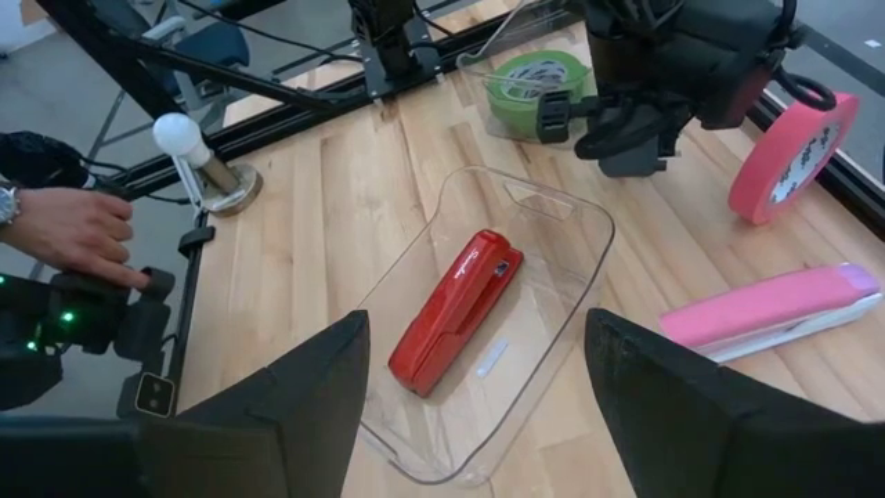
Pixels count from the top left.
From the camera's view, would pushing the pink tape roll on its right side make it slide toward the red stapler @ <444, 325>? yes
For an observer opposite the camera and looking at it, does the red stapler @ <444, 325> appear to the left of the pink tape roll? no
